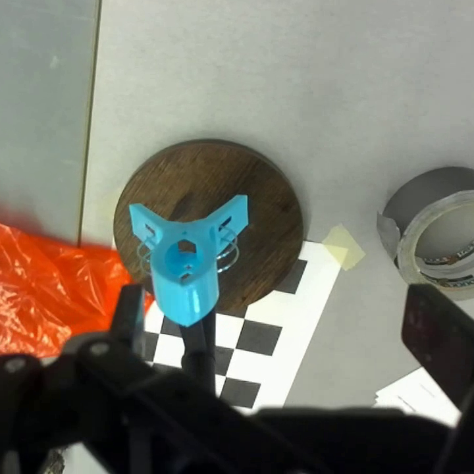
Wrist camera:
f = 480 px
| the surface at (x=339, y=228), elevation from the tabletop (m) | 0.00 |
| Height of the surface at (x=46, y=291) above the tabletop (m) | 0.02 |
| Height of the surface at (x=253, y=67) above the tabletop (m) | 0.00 |
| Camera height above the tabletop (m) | 0.39 |
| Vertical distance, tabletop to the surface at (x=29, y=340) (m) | 0.03 |
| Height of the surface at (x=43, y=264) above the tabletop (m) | 0.02 |
